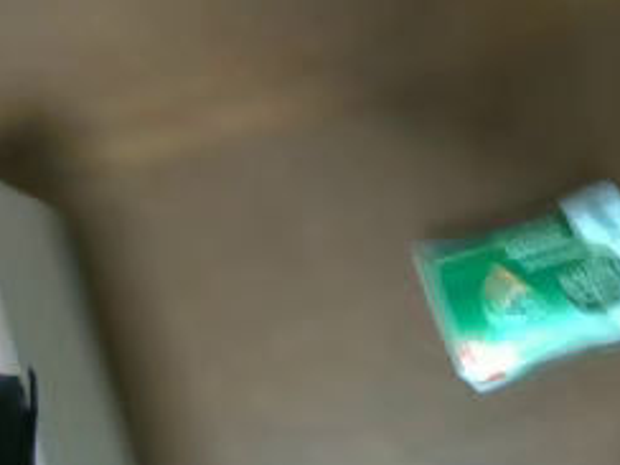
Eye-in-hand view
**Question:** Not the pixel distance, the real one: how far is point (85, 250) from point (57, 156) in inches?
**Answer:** 2.0 inches

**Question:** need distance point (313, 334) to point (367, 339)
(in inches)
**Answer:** 0.9 inches

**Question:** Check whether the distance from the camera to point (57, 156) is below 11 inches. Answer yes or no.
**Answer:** no

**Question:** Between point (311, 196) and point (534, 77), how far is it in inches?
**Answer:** 4.6 inches

